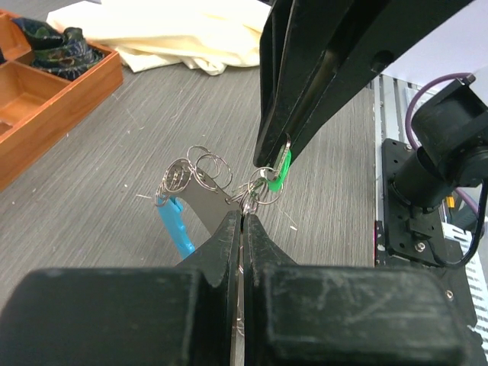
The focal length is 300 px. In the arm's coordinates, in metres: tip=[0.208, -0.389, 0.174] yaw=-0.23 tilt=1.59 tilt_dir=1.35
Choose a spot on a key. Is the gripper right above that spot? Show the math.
Key: pixel (279, 169)
Going straight down, the gripper lands at: (215, 316)
Gap right in the image ≈ 0.016 m
Gap up in the image ≈ 0.015 m
Image right, in the arm's axes = (cos(yaw), sin(yaw)) = (cos(-0.23), sin(-0.23)) = (0.974, -0.228)
Image up, in the arm's axes = (-sin(yaw), cos(yaw)) = (0.228, 0.974)
Move = gap right * image right + gap up * image up = 0.016 * (0.974, -0.228) + 0.015 * (0.228, 0.974) = (0.019, 0.011) m
Target = tip + move = (0.208, -0.389) + (0.019, 0.011) = (0.227, -0.378) m
Length of the move = sqrt(0.019^2 + 0.011^2) = 0.022 m
Lined up (within 0.02 m)? 0.022 >= 0.02, so no
